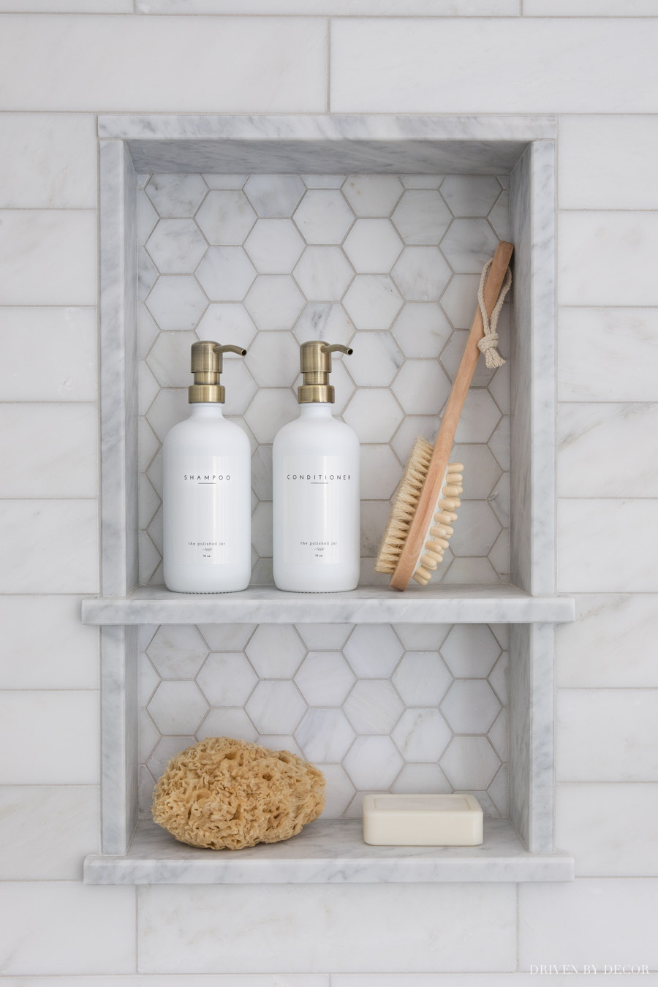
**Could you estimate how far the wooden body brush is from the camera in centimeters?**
Roughly 95.9 centimetres

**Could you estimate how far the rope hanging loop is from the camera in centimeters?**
Roughly 99.3 centimetres

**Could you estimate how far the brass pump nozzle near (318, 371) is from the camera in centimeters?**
Roughly 95.9 centimetres

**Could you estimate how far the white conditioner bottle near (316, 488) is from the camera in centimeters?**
Roughly 94.6 centimetres

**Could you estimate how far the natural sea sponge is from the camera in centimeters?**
Roughly 91.8 centimetres

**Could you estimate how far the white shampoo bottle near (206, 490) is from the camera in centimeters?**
Roughly 94.5 centimetres

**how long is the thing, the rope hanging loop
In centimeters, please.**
Roughly 9.7 centimetres

